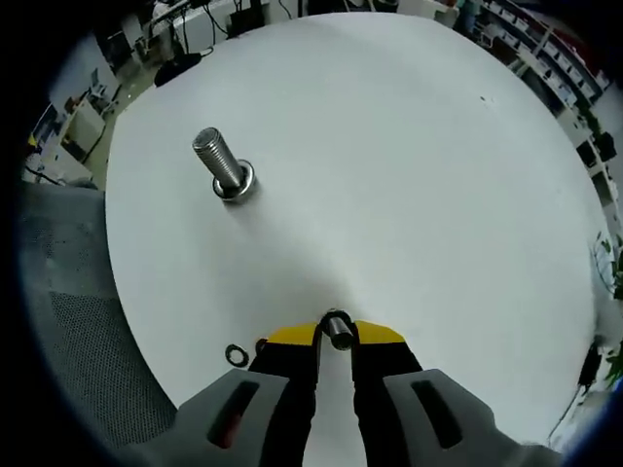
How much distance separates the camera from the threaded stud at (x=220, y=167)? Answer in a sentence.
The threaded stud at (x=220, y=167) has a depth from the camera of 11.9 centimeters.
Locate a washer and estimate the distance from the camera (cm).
(x=237, y=356), 12.3 centimeters
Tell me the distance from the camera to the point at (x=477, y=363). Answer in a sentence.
The point at (x=477, y=363) sits 12.2 centimeters from the camera.
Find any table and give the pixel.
(x=409, y=175)
